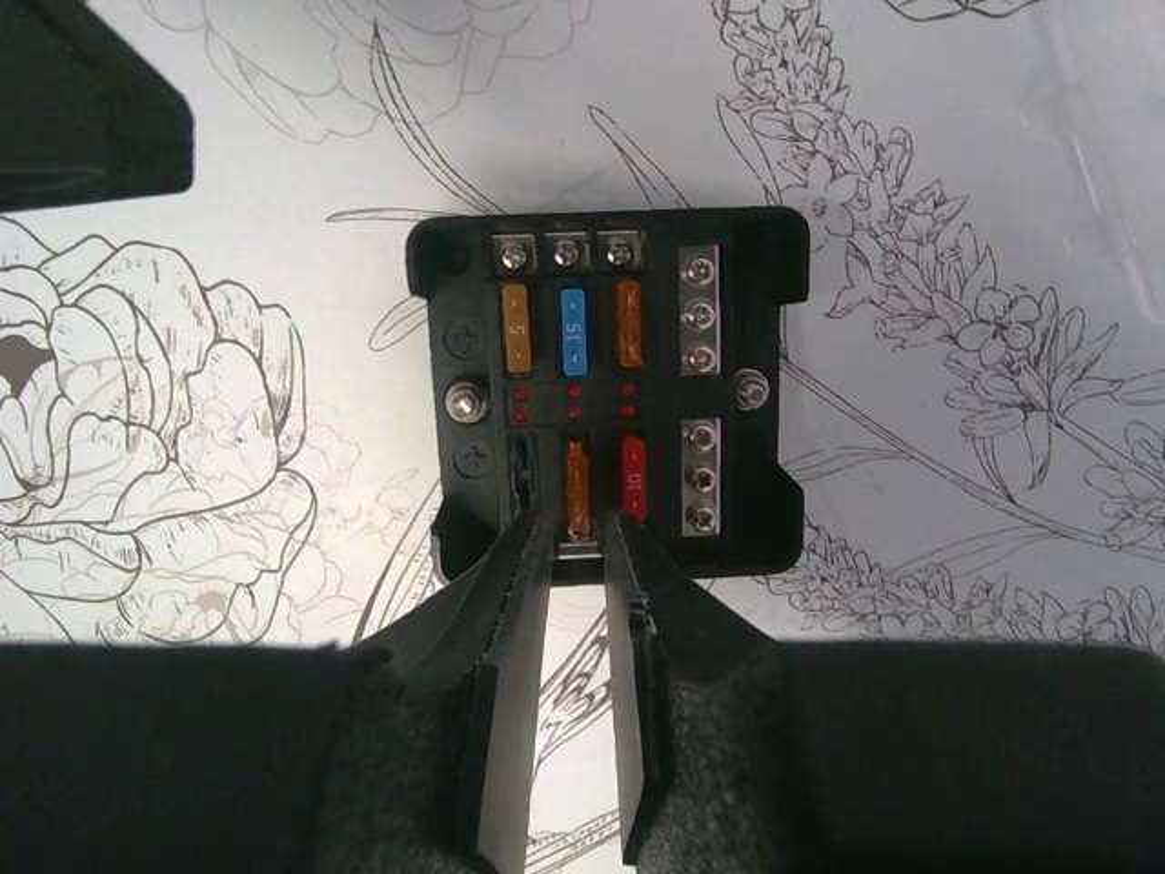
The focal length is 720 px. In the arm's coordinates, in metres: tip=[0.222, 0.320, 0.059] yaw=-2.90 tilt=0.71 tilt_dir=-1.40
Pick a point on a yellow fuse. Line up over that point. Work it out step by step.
Yellow fuse: at (516, 301)
Spot straight below the gripper: (559, 500)
Offset right in the image ≈ -0.009 m
Offset up in the image ≈ 0.047 m
Image right, in the arm's axes = (cos(yaw), sin(yaw)) = (cos(-2.90), sin(-2.90)) = (-0.971, -0.239)
Image up, in the arm's axes = (-sin(yaw), cos(yaw)) = (0.239, -0.971)
Move = offset right · image right + offset up · image up = -0.009 · (-0.971, -0.239) + 0.047 · (0.239, -0.971) = (0.020, -0.043) m
New position = tip + move = (0.222, 0.320) + (0.020, -0.043) = (0.242, 0.277) m
Length of the move = √(0.020² + (-0.043)²) = 0.047 m
Lined up before moving (within 0.02 m)? 0.047 ≥ 0.02, so no
